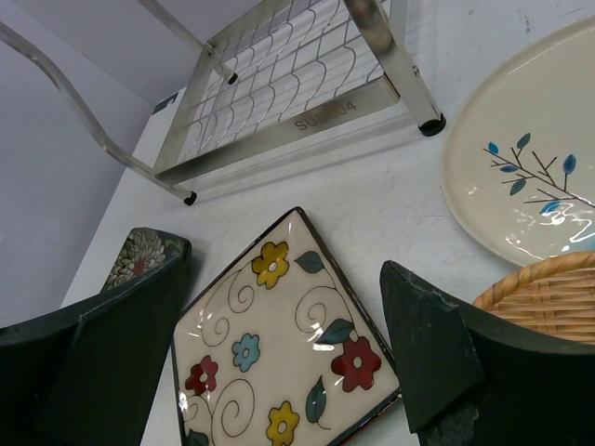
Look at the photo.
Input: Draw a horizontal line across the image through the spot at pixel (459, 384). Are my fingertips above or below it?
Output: above
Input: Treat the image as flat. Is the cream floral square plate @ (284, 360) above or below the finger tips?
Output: below
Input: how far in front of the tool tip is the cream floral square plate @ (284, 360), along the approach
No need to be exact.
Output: approx. 0.03 m
